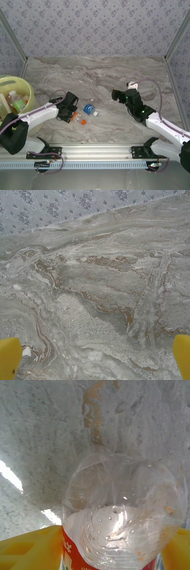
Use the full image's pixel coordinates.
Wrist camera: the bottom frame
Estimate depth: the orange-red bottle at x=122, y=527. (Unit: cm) 6.5 cm
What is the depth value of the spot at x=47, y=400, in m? 0.083 m
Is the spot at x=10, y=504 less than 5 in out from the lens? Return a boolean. True
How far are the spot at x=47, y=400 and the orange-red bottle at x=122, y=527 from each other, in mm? 73 mm
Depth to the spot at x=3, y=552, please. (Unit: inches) 2.6 in
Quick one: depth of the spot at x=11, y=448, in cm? 8.8 cm
